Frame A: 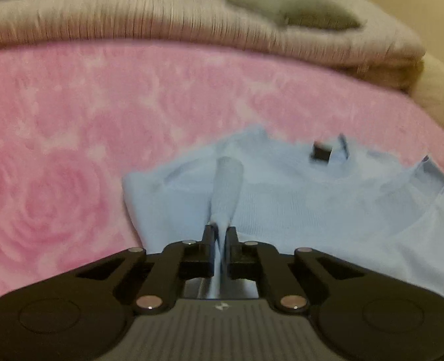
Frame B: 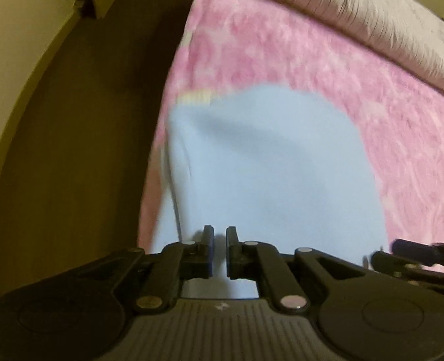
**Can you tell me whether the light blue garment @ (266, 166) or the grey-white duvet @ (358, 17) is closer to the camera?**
That would be the light blue garment.

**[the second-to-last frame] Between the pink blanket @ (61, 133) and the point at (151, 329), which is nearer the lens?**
The point at (151, 329), by the look of it.

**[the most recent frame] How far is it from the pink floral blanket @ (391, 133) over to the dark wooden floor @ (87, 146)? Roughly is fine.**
I get 963 millimetres.

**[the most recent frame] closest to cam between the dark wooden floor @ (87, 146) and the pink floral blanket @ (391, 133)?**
It looks like the pink floral blanket is nearer.

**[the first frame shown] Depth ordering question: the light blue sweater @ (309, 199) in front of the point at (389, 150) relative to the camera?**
Yes.

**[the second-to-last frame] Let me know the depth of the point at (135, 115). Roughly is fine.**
Its depth is about 300 millimetres.

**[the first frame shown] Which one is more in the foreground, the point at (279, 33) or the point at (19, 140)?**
The point at (19, 140), I think.

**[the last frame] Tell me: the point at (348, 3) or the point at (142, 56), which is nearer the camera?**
The point at (348, 3).

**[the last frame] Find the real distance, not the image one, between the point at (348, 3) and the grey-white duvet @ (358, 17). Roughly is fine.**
About 45 millimetres apart.

